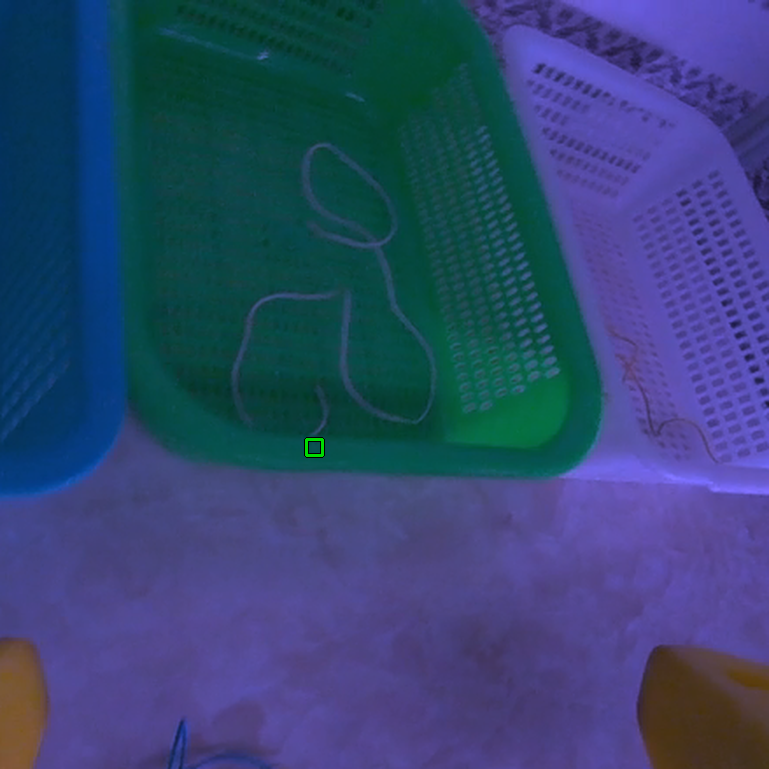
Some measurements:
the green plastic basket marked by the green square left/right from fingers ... Left: 0.4 inches.
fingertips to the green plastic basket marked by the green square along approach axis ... 6.7 inches.
